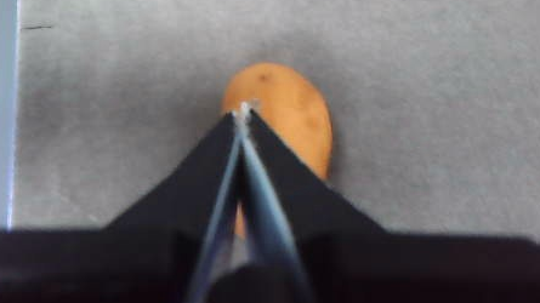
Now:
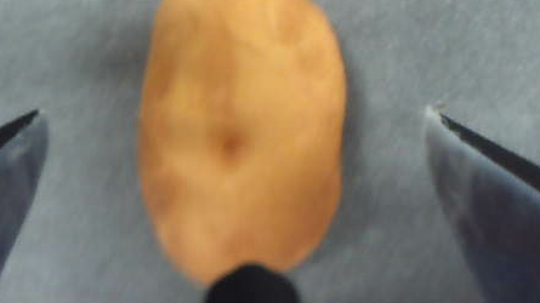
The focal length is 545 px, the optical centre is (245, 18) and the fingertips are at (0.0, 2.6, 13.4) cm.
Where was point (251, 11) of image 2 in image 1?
[283, 91]
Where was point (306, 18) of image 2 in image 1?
[312, 98]
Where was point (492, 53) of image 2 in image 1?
[425, 131]
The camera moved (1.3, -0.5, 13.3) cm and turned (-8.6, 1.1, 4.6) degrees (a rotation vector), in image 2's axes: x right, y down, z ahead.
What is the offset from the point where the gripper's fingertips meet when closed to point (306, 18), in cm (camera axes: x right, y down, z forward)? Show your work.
In image 1: (312, 98)
Lens distortion: small
With the camera's turn undone = (312, 98) rotated by (8.6, -1.1, -4.6) degrees = (304, 11)
Parallax in y = 11 - 18 = -7 px, too small to triangulate
Depth ≈ 15.1 cm
Right of the camera = (x - centre x) * depth / focal length = (306 - 245) * 15.1 / 545 = 1.7 cm
Down from the camera = (y - centre y) * depth / focal length = (18 - 18) * 15.1 / 545 = 0.0 cm
From the fingertips = (right, down, depth) - fingertips = (1.7, 0.0, 15.1) - (0.0, 2.6, 13.4) = (1.7, -2.6, 1.7) cm
Between the fingers? no
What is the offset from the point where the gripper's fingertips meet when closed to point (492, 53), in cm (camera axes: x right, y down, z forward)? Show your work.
In image 1: (425, 131)
Lens distortion: small
With the camera's turn undone = (425, 131) rotated by (8.6, -1.1, -4.6) degrees = (415, 33)
Parallax in x = 415 - 492 = -77 px
Pixels from centre = 415 - 245 = 170 px
Depth = (focal length * move right - pixels from centre * move ahead) / parallax = (545 * 1.3 - 170 * 13.3) / (-77) = (708.5 - 2261) / (-77) = -1552.5 / (-77) = 20.2 cm
Right of the camera = (x - centre x) * depth / focal length = (492 - 245) * 20.2 / 545 = 9.2 cm
Down from the camera = (y - centre y) * depth / focal length = (53 - 18) * 20.2 / 545 = 1.3 cm
From the fingertips = (right, down, depth) - fingertips = (9.2, 1.3, 20.2) - (0.0, 2.6, 13.4) = (9.2, -1.3, 6.8) cm
Between the fingers? no
